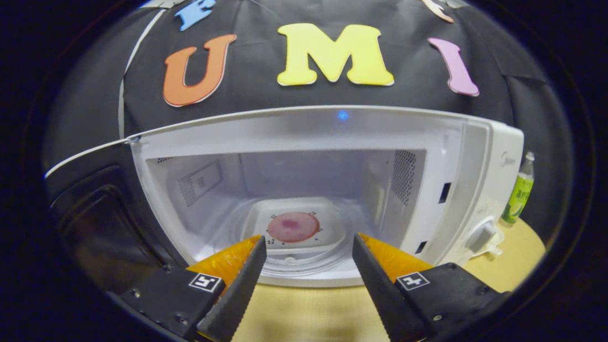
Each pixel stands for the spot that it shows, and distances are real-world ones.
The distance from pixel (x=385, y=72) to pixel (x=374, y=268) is 53.9 centimeters.
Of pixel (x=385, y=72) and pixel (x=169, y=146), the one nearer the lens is pixel (x=169, y=146).
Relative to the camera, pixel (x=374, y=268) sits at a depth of 8.7 centimeters.
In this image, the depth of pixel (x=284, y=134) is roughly 11.2 centimeters.
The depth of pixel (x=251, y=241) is 13.2 centimeters.
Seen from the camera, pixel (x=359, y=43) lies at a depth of 37.3 centimeters.
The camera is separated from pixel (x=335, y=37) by 37.1 centimeters.
